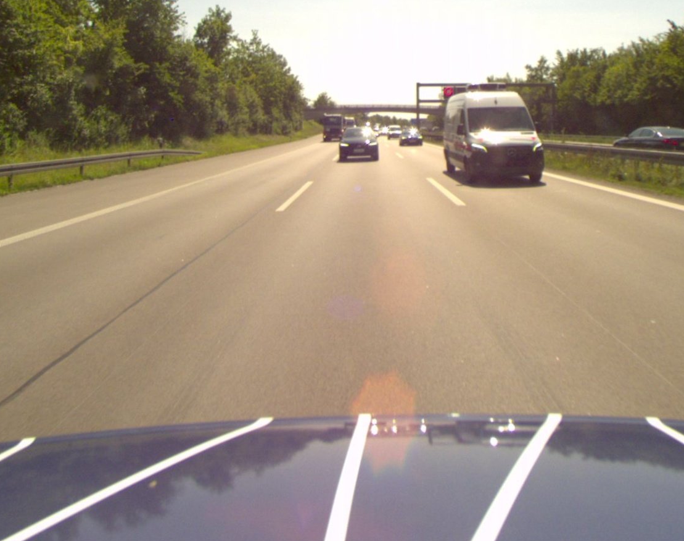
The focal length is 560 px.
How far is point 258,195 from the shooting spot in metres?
14.7

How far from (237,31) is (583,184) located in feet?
179

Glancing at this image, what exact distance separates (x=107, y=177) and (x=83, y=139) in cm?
799

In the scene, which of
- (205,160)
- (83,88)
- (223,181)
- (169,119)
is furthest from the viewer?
(169,119)

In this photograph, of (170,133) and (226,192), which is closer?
(226,192)

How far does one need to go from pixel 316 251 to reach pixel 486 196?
20.6ft

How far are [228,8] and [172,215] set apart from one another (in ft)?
185

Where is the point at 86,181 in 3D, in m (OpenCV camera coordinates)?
(-8.97, -3.21, 19.87)

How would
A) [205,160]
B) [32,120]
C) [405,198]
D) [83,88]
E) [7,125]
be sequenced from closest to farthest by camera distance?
[405,198] → [7,125] → [32,120] → [83,88] → [205,160]

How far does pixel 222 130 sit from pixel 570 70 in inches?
1984

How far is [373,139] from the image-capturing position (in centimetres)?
2865

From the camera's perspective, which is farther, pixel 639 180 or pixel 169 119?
pixel 169 119

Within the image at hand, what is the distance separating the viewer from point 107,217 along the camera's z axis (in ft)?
38.5

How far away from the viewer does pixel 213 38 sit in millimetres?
58206

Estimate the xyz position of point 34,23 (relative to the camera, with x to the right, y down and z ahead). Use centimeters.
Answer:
(-1315, -1039, 2262)

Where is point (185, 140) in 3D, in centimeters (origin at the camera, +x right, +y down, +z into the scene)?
(-1134, -942, 4011)

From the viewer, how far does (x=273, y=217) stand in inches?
432

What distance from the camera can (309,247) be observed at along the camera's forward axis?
8.21m

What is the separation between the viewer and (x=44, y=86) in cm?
2461

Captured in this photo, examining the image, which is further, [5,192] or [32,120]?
[32,120]

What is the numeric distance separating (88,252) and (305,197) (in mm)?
6245

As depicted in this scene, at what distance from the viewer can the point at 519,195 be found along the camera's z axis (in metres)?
12.7

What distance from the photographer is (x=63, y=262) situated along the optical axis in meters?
7.82
